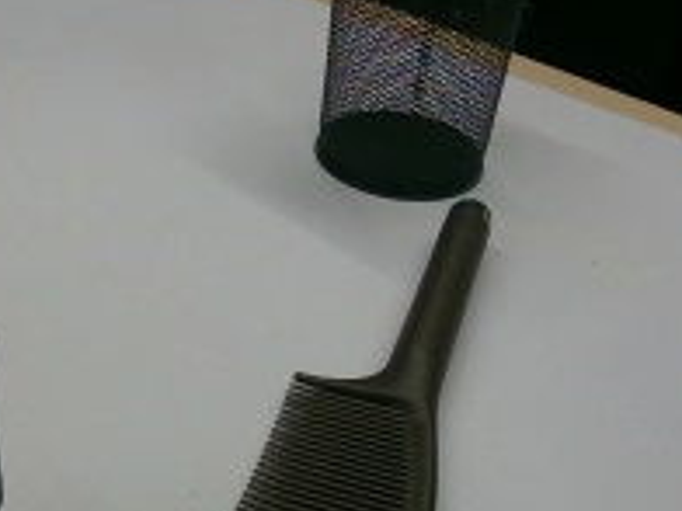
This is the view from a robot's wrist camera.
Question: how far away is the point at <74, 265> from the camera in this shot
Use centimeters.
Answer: 28

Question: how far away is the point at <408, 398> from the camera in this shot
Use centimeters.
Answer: 22

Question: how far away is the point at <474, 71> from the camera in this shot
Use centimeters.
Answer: 32

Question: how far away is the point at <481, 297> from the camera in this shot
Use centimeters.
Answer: 30

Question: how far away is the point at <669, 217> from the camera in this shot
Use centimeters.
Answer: 37

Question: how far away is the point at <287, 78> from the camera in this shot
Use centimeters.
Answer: 45

